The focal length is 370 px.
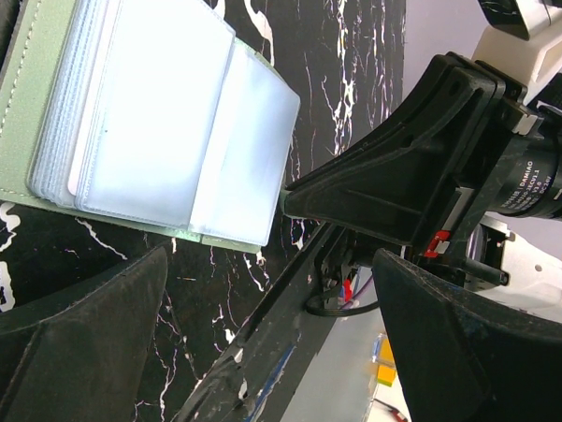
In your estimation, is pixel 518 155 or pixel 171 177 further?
pixel 518 155

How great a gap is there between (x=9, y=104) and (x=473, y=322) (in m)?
0.13

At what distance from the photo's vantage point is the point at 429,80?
0.649 feet

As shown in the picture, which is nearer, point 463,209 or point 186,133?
point 186,133

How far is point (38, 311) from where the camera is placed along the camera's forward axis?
8.0 cm

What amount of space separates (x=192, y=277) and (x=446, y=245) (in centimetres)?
14.4

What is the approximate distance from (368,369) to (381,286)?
0.61m

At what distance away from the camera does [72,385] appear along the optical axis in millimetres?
79

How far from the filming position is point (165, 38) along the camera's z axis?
138 millimetres

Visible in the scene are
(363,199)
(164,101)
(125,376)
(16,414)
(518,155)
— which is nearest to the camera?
(16,414)

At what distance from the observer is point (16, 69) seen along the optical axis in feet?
0.34

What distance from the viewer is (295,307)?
32.8cm

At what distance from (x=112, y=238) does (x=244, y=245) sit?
99 millimetres

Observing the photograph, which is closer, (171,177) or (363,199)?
(171,177)

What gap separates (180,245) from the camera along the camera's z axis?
0.18 metres

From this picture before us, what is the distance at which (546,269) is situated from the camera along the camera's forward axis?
13.88 inches

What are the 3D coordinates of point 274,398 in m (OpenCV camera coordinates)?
(-0.006, 0.158, 0.307)

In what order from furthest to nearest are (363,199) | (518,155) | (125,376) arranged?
(363,199) → (518,155) → (125,376)

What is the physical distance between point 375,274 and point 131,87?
117 mm

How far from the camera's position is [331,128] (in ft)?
1.10

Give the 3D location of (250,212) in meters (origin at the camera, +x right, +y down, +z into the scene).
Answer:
(-0.017, 0.001, 0.202)

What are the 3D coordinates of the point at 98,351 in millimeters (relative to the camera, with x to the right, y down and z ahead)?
(-46, 36, 91)

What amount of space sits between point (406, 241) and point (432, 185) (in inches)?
1.54
